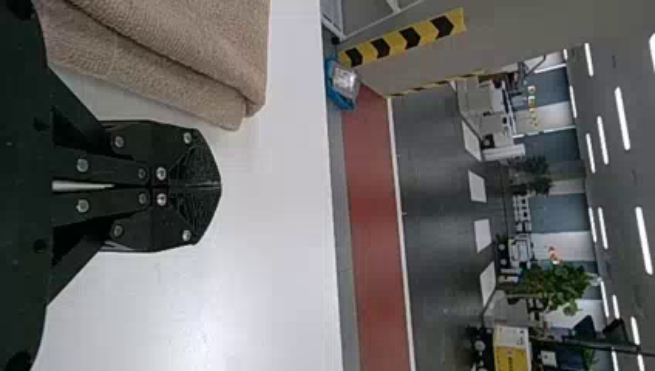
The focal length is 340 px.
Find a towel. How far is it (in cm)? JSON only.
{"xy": [178, 50], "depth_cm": 20.9}
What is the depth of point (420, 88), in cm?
266.7
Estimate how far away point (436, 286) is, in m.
3.673
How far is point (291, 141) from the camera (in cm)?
36.5
